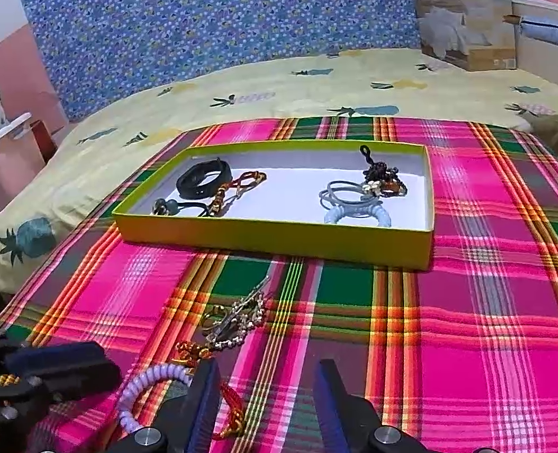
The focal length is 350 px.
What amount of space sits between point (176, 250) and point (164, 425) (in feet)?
0.74

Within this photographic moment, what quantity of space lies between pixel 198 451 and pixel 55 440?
0.16 metres

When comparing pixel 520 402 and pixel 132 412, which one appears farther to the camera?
pixel 132 412

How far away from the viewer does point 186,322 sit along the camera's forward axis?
0.726 ft

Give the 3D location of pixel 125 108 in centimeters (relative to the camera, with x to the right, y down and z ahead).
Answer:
(-61.1, -50.1, 125.9)

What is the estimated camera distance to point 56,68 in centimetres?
124.2

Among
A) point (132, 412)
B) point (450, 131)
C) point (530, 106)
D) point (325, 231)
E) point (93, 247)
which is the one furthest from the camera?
point (530, 106)

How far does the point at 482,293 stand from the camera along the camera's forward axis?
0.666ft

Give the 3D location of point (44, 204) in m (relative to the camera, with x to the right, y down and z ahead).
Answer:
(-0.512, -0.069, 0.639)

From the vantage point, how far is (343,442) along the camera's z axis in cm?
7.2

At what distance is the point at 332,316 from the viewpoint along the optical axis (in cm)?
20.9

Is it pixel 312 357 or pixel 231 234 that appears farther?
pixel 231 234

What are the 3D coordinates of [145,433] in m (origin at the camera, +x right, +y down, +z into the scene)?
(-0.033, 0.050, 0.069)

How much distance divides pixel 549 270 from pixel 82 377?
31.6cm

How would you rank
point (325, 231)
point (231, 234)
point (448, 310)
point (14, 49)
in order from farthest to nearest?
point (14, 49) > point (231, 234) > point (325, 231) > point (448, 310)

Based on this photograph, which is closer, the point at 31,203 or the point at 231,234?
the point at 231,234

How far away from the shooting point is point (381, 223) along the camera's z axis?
267 millimetres

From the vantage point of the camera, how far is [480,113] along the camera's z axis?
0.70 meters

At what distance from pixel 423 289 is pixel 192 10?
4.952 feet

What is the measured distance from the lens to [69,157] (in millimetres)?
909

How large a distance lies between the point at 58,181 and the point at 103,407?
2.453 feet

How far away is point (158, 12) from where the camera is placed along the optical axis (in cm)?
123.2

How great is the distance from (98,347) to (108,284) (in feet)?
0.37
